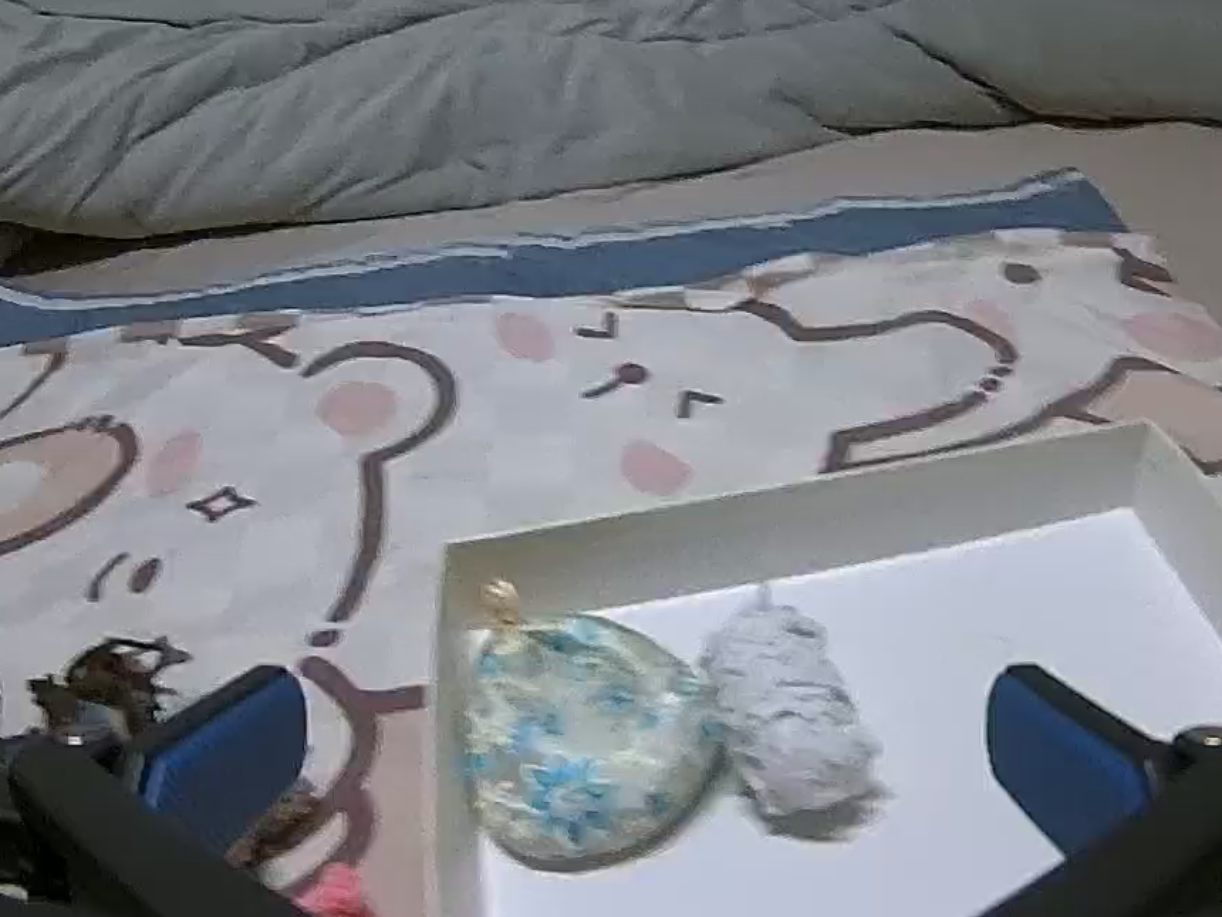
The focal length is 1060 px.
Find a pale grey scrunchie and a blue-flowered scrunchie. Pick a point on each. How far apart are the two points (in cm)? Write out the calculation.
Pale grey scrunchie: at (797, 728), depth ≈ 34.0 cm
Blue-flowered scrunchie: at (598, 742), depth ≈ 35.6 cm
Difference in the image plane ≈ 6.8 cm
Depth difference = 35.6 - 34.0 = 1.6 cm
Total distance = √(difference in the image plane² + depth difference²) = √(6.8² + 1.6²) = 7.0 cm
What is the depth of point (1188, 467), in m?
0.414
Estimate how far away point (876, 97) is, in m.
0.806
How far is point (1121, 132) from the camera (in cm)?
81.3
